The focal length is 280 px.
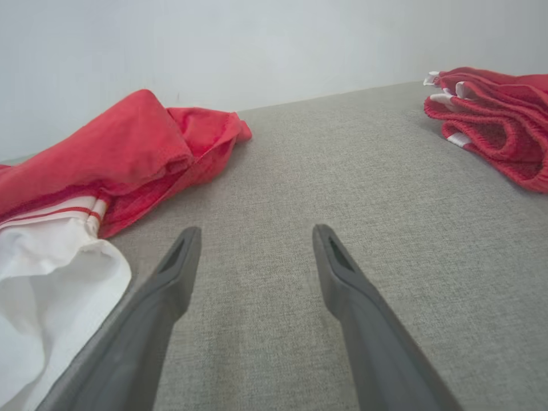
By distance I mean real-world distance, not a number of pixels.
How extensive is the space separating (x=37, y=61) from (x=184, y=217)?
0.534 meters

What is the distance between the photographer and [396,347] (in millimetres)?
61

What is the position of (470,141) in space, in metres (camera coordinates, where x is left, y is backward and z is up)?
(-0.161, -0.233, 0.053)

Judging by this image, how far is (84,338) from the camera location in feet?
0.466

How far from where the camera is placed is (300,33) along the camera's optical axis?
0.515 metres

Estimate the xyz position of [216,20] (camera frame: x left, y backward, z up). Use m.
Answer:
(0.098, -0.493, 0.317)

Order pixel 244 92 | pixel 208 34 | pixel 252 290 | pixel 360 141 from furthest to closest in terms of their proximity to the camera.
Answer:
pixel 244 92, pixel 208 34, pixel 360 141, pixel 252 290

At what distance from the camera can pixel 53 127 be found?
21.99 inches

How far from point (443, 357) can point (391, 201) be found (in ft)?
0.339

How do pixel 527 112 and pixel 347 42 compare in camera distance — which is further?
pixel 347 42

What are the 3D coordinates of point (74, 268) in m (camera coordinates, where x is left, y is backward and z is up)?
(0.125, -0.167, -0.039)

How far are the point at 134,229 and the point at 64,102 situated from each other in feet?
1.648

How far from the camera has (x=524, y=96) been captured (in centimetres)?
19.5

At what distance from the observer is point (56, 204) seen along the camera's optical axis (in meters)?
0.182

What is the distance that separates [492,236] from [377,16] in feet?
1.629

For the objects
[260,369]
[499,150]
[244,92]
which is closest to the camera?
[260,369]

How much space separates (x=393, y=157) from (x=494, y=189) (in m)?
0.074

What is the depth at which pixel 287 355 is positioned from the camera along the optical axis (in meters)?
0.127

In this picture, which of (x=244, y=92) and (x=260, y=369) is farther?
(x=244, y=92)

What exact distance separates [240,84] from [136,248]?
451 mm

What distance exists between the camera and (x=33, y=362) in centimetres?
13.5

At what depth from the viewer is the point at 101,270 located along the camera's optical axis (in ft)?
0.559
